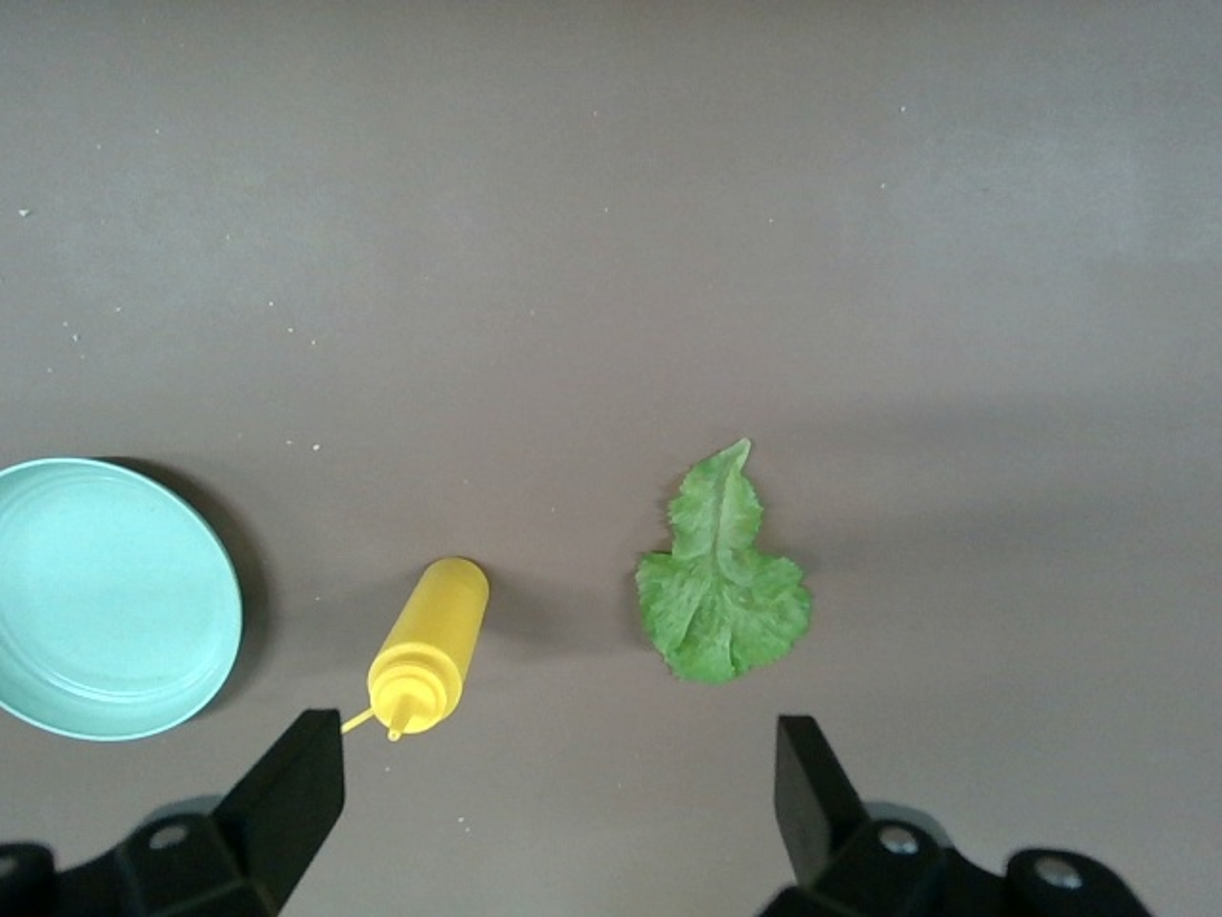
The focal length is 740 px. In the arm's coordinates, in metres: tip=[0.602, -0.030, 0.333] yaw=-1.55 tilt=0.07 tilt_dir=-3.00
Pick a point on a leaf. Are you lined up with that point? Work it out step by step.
Leaf: pixel (722, 606)
Spot straight below the gripper: (590, 460)
Offset right in the image ~ 0.089 m
Offset up in the image ~ -0.101 m
Image right, in the arm's axes = (cos(yaw), sin(yaw)) = (cos(-1.55), sin(-1.55)) = (0.021, -1.000)
Image up, in the arm's axes = (-sin(yaw), cos(yaw)) = (1.000, 0.021)
Move = offset right * image right + offset up * image up = 0.089 * (0.021, -1.000) + (-0.101) * (1.000, 0.021) = (-0.099, -0.091) m
Goal = tip + move = (0.602, -0.030) + (-0.099, -0.091) = (0.503, -0.121) m
Distance to move = sqrt((-0.099)**2 + (-0.091)**2) = 0.134 m
Lined up (within 0.02 m)? 0.134 >= 0.02, so no
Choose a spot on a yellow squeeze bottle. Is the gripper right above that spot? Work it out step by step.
Yellow squeeze bottle: pixel (422, 663)
Spot straight below the gripper: (590, 460)
Offset right in the image ~ -0.082 m
Offset up in the image ~ -0.075 m
Image right, in the arm's axes = (cos(yaw), sin(yaw)) = (cos(-1.55), sin(-1.55)) = (0.021, -1.000)
Image up, in the arm's axes = (-sin(yaw), cos(yaw)) = (1.000, 0.021)
Move = offset right * image right + offset up * image up = -0.082 * (0.021, -1.000) + (-0.075) * (1.000, 0.021) = (-0.077, 0.080) m
Goal = tip + move = (0.602, -0.030) + (-0.077, 0.080) = (0.525, 0.050) m
Distance to move = sqrt((-0.077)**2 + 0.080**2) = 0.111 m
Lined up (within 0.02 m)? 0.111 >= 0.02, so no
